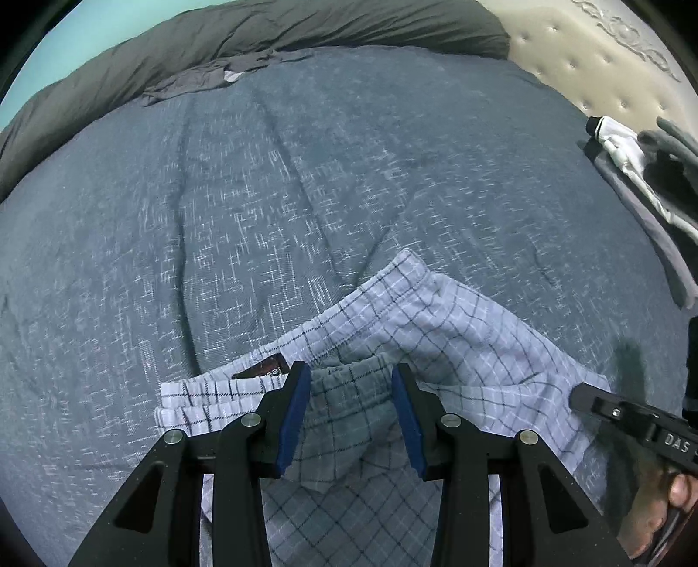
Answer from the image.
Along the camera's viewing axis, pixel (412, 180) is 20.1 cm out.
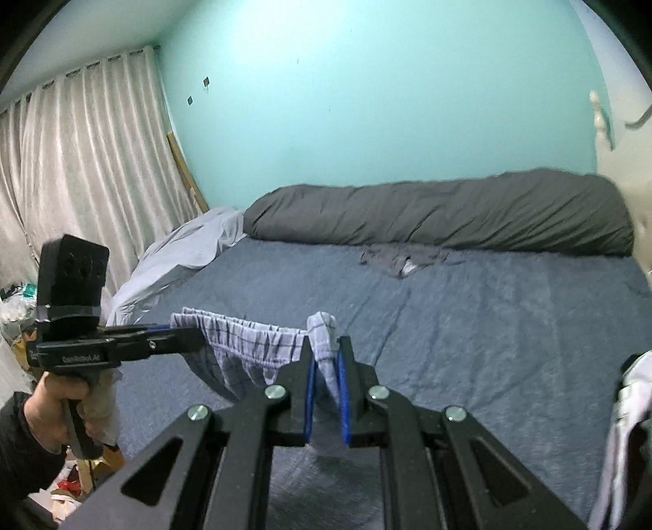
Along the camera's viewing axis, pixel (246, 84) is 110.6 cm out.
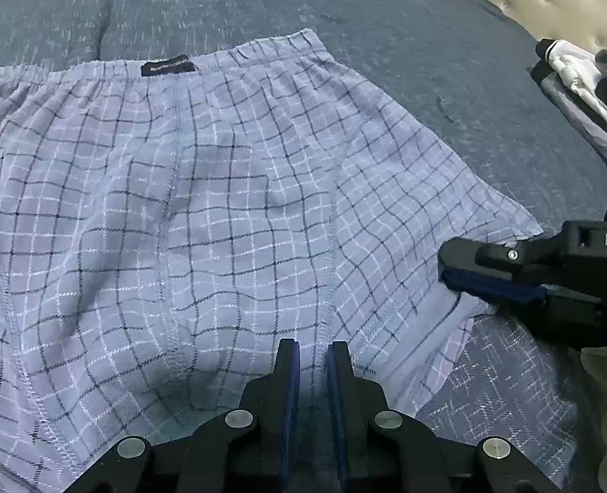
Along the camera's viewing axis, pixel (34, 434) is 7.4 cm out.
